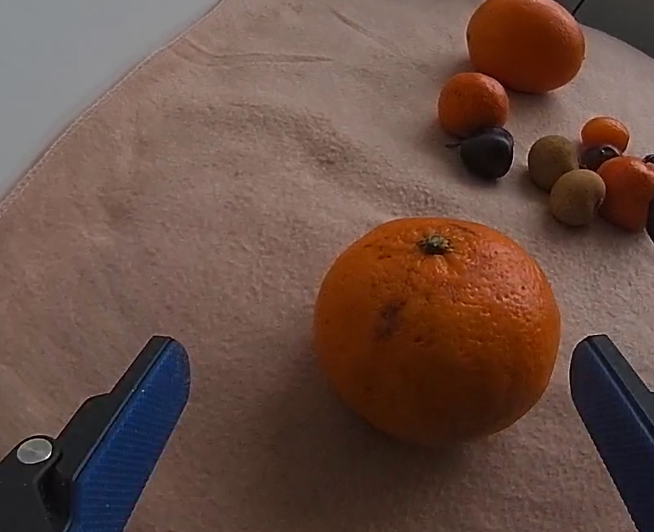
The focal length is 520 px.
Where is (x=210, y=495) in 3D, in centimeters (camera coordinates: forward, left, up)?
(14.1, 3.5, -6.8)

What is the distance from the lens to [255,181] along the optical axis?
22.0 centimetres

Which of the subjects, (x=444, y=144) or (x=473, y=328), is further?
(x=444, y=144)

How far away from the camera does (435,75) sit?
11.67 inches

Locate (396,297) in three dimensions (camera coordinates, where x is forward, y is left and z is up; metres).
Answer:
(0.131, -0.017, -0.008)

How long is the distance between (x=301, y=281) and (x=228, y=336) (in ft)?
0.11

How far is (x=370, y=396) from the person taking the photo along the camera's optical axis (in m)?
0.13

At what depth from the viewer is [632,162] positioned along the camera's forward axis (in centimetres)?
22.0

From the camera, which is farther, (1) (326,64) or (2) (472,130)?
(1) (326,64)

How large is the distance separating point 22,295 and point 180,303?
6.3 cm

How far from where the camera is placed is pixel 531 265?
14.2cm

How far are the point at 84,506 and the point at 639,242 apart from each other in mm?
253

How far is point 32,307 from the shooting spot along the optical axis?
17.0 cm

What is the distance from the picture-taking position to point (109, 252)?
18.8 cm

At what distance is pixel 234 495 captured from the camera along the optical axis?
0.14 meters

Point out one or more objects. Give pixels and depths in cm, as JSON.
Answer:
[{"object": "dark plum", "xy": [487, 153], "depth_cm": 23.2}, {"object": "small tangerine", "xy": [473, 102], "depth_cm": 24.1}, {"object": "big orange", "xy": [435, 327], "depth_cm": 12.5}, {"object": "pink towel", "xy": [187, 219], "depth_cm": 20.1}]

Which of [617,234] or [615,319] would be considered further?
[617,234]
